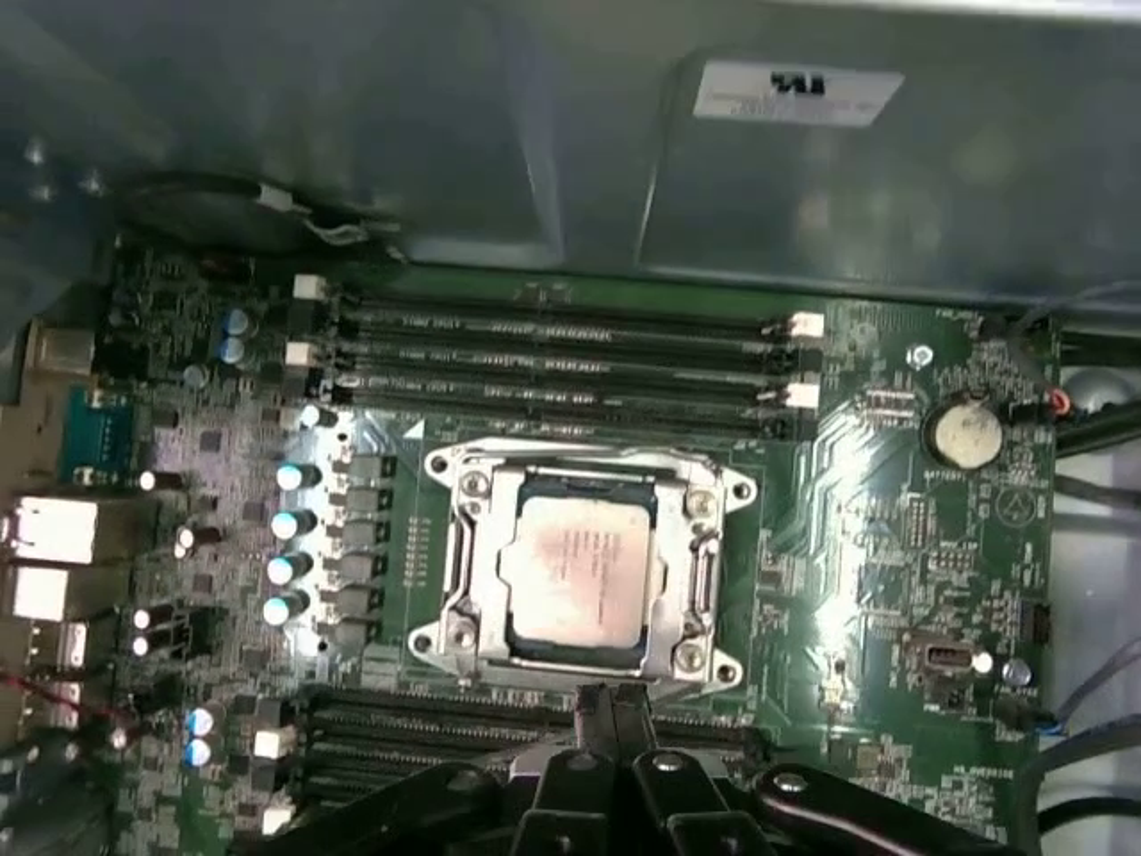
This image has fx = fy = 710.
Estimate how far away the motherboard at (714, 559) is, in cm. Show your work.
Real size: about 28.6 cm
Endpoints: (139, 547), (1047, 567)
Size in pixels = sqrt((1047 - 139)^2 + (567 - 547)^2) = 908 px
Distance = focal length * real size / size in pixels = 710 * 28.6 / 908 = 22.4 cm
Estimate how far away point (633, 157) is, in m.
0.145
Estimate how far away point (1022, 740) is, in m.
0.214
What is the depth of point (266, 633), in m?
0.224
